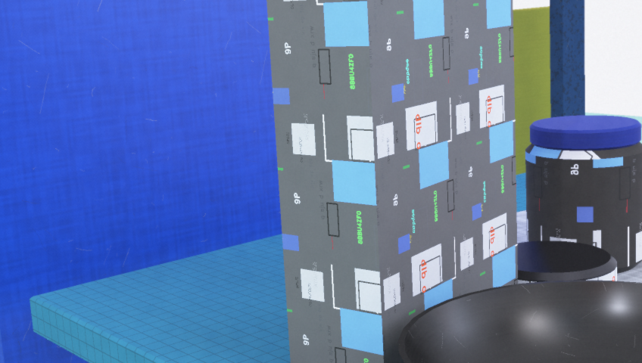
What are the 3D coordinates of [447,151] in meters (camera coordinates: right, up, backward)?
(0.069, 0.016, -0.537)

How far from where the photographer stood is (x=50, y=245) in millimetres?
798

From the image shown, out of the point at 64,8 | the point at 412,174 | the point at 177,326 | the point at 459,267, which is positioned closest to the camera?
the point at 412,174

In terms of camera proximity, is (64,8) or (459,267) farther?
(64,8)

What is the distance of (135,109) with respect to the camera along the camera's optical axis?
32.79 inches

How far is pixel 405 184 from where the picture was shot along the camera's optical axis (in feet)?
1.657

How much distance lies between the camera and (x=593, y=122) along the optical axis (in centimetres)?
73.2

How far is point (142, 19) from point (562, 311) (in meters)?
0.452

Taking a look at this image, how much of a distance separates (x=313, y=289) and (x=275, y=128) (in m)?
0.087

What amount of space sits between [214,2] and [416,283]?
0.433 metres

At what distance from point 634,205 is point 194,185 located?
0.378m

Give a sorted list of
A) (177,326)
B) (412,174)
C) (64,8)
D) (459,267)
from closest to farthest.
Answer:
(412,174)
(459,267)
(177,326)
(64,8)

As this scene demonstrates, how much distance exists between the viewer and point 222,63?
0.883 m

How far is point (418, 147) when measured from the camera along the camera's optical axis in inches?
20.18

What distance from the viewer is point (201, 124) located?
34.50 inches

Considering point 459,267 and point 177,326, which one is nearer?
point 459,267

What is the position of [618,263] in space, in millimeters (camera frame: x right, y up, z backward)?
(214, -59, -711)

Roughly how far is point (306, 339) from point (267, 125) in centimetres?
41.8

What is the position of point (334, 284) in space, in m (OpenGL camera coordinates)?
(0.007, -0.054, -0.511)

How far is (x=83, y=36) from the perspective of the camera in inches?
31.33

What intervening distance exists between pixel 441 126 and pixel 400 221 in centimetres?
6.1

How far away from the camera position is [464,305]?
0.529 meters
